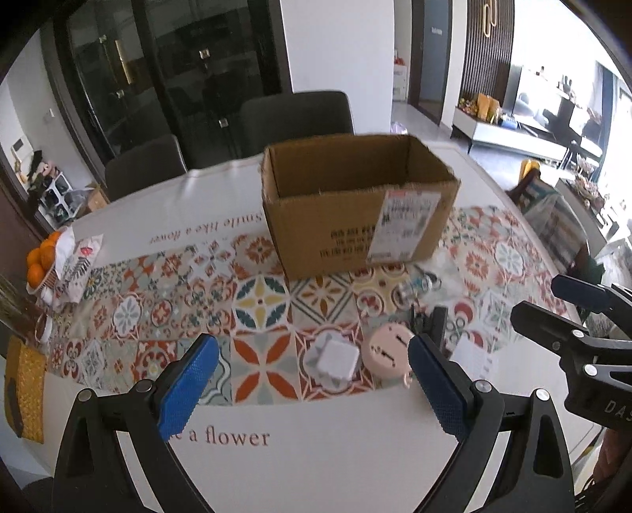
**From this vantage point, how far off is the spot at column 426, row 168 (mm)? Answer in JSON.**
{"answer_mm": 302}

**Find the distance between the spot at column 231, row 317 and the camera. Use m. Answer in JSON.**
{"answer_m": 0.33}

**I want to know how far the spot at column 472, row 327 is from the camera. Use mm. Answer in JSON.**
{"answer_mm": 285}

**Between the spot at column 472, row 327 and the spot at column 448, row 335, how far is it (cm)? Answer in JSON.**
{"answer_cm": 4}

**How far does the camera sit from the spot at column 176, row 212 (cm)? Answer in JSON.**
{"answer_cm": 49}

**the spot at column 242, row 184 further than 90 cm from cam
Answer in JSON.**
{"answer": false}

